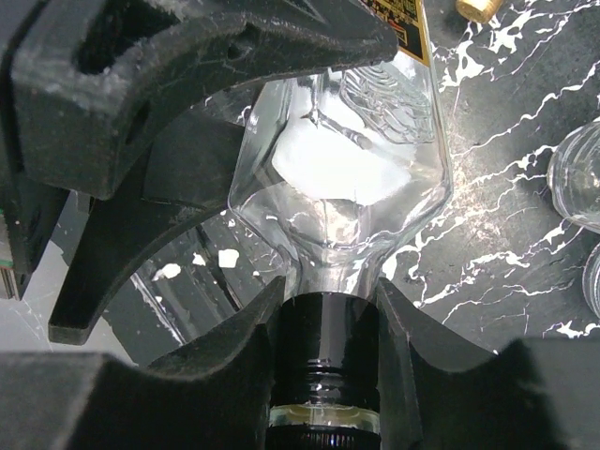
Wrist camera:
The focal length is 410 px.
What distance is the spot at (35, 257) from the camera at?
9.1 cm
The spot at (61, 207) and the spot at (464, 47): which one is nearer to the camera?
the spot at (61, 207)
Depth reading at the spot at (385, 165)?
12.5 cm
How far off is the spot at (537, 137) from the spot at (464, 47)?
9.3 cm
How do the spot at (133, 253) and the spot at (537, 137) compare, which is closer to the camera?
the spot at (133, 253)
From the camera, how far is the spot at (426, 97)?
13.9 cm
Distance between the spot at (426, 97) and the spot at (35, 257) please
12.2 cm
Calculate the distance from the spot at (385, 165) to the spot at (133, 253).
8.9 cm
